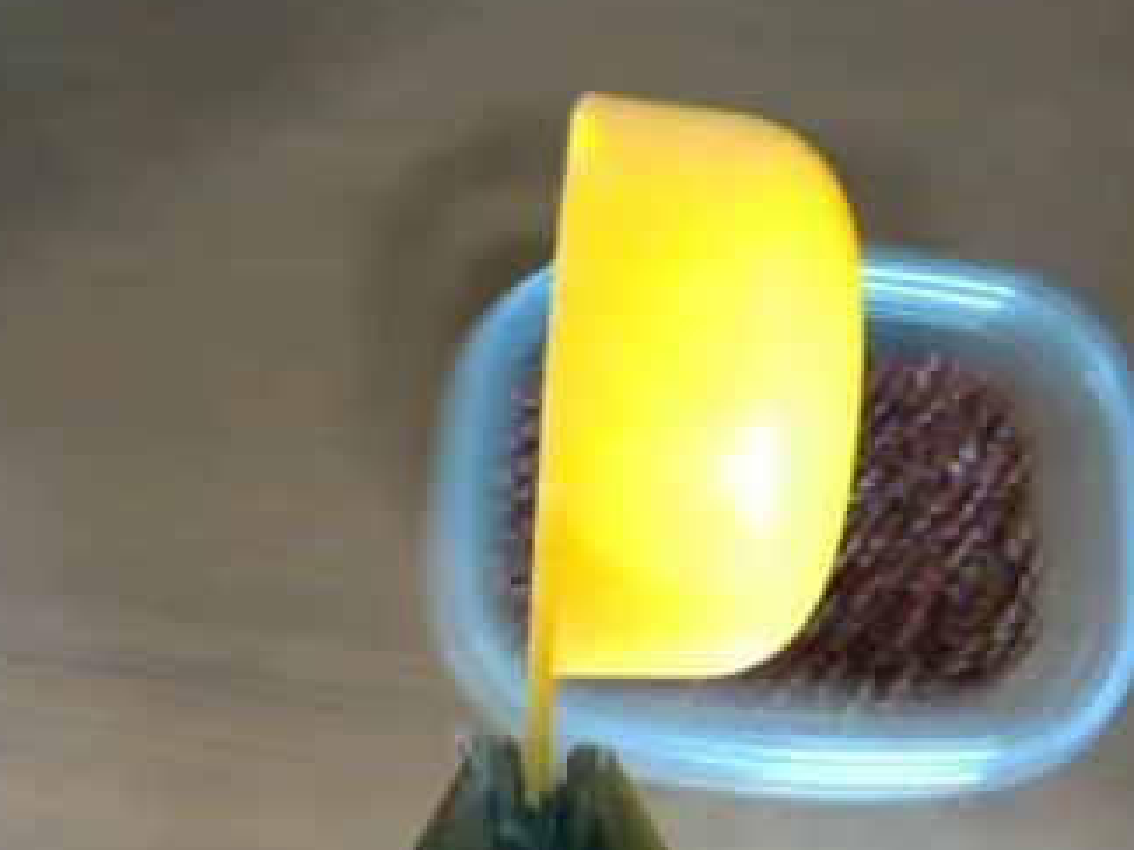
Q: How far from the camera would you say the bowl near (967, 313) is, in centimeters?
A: 27.3 cm
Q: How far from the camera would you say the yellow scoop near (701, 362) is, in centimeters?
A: 10.4 cm
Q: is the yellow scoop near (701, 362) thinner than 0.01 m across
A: No
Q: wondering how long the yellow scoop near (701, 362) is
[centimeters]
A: 5.8 cm
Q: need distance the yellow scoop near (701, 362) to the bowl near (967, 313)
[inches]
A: 7.5 in
